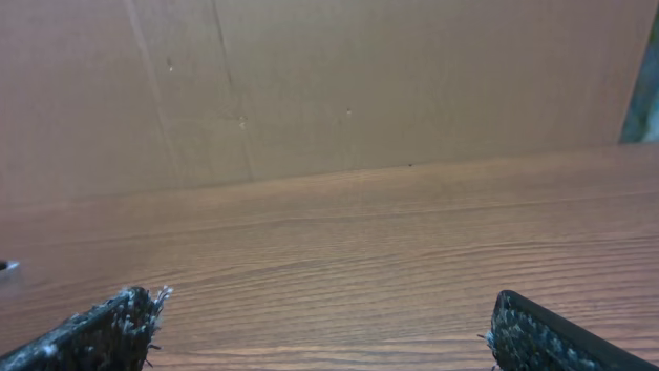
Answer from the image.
What's the distance from my viewpoint to the surface at <383, 179>? Give it in cm. 59.0 cm
For this image, determine the depth of the surface at <183, 287>. Give it in cm. 40.0 cm
I'd like the distance from the camera to the surface at <89, 37>. Give it in cm. 55.9 cm
For the surface at <292, 73> and the surface at <257, 245>, how much farther from the camera is the first? Give it in cm. 11.0 cm
Of the surface at <552, 46> and the surface at <85, 308>, which lies nearer to the camera? the surface at <85, 308>
